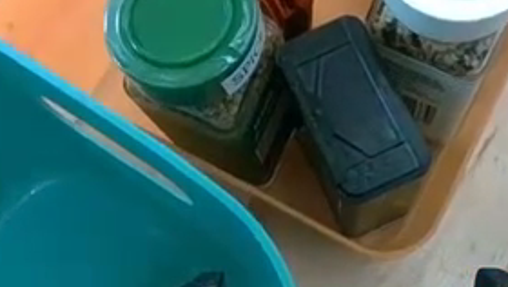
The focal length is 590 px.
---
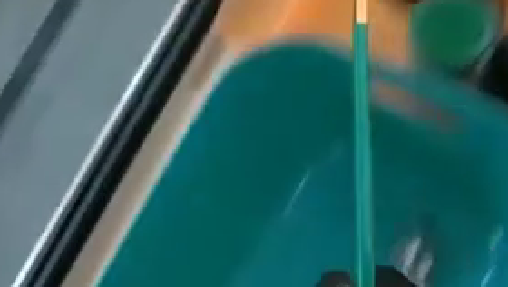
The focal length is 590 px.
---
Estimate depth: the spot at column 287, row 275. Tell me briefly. Depth: 15.7 inches.
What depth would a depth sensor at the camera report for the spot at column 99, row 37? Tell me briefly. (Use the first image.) Roughly 11.8 inches.
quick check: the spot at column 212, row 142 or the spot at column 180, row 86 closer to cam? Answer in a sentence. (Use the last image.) The spot at column 212, row 142 is nearer the lens.
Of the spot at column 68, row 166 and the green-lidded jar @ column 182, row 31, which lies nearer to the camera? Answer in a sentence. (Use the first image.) I'd say the green-lidded jar @ column 182, row 31.
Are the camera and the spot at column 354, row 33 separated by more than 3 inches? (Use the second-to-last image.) yes
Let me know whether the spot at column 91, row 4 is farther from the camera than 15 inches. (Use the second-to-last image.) no
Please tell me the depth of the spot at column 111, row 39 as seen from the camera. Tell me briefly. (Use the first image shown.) Maybe 6.8 inches.
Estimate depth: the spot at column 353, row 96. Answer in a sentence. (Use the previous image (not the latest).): The spot at column 353, row 96 sits about 7.2 inches away.
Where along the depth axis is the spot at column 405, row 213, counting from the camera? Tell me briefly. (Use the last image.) Maybe 15.0 inches.
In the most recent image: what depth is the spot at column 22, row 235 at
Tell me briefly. 63.7 inches or so.
